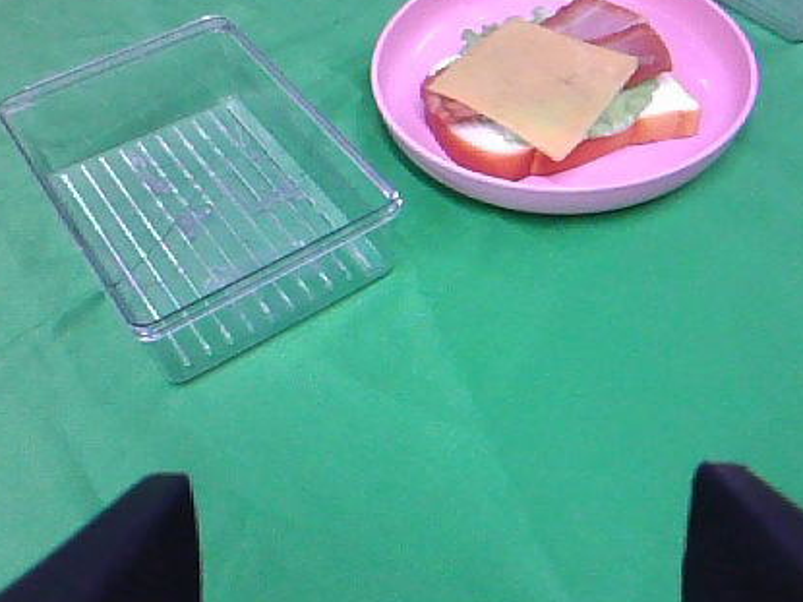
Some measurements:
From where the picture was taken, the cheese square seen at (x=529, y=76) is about 51.7 cm away.
